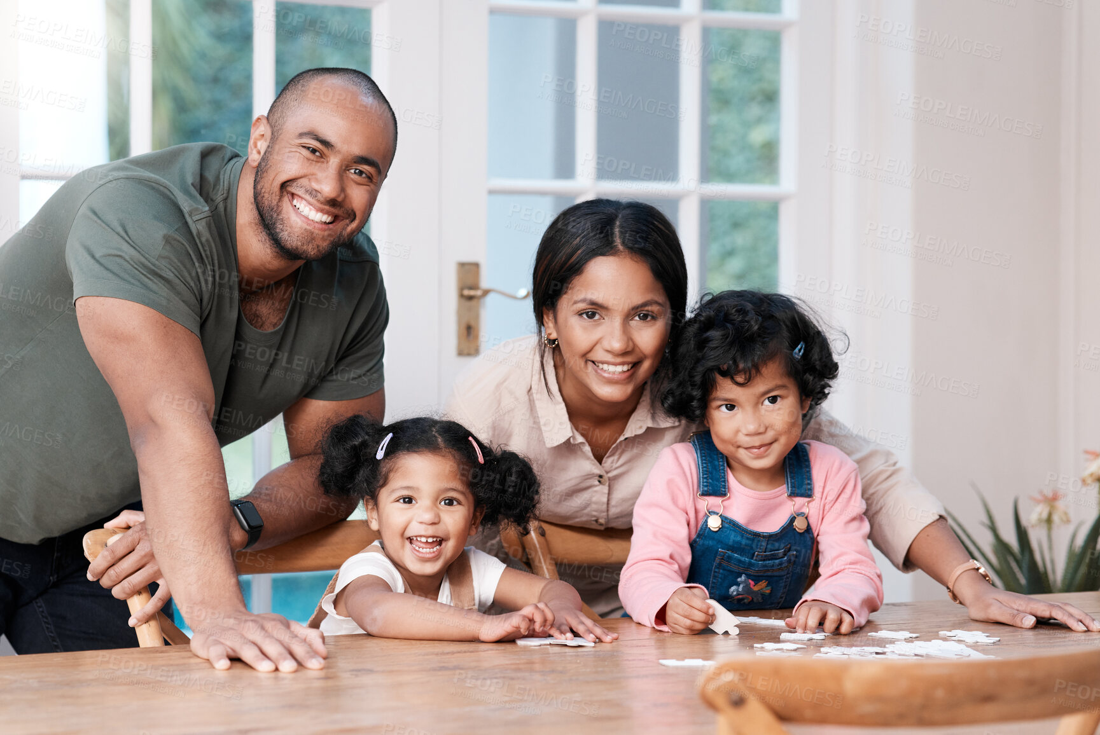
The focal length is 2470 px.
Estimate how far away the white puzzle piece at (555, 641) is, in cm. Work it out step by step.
Edges: (515, 641), (592, 641)
Actual size ≈ 7.7 cm
Size in pixels = 592 − 515 = 77 px
Distance from the camera = focal length × actual size ÷ size in pixels = 2470 × 7.7 ÷ 77 = 247.0 cm
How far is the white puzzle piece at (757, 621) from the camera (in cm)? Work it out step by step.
Edges: (735, 618), (785, 623)
Actual size ≈ 5.2 cm
Size in pixels = √((785 − 735)² + (623 − 618)²) = 50 px
Distance from the camera = focal length × actual size ÷ size in pixels = 2470 × 5.2 ÷ 50 = 256.9 cm
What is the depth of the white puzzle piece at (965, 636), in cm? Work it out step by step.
Edges: (939, 634), (1000, 639)
Actual size ≈ 6.2 cm
Size in pixels = √((1000 − 939)² + (639 − 634)²) = 61 px
Distance from the camera = focal length × actual size ÷ size in pixels = 2470 × 6.2 ÷ 61 = 251.0 cm
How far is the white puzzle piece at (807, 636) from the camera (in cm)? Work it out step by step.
Edges: (779, 635), (830, 635)
Actual size ≈ 5.1 cm
Size in pixels = 830 − 779 = 51 px
Distance from the camera = focal length × actual size ÷ size in pixels = 2470 × 5.1 ÷ 51 = 247.0 cm
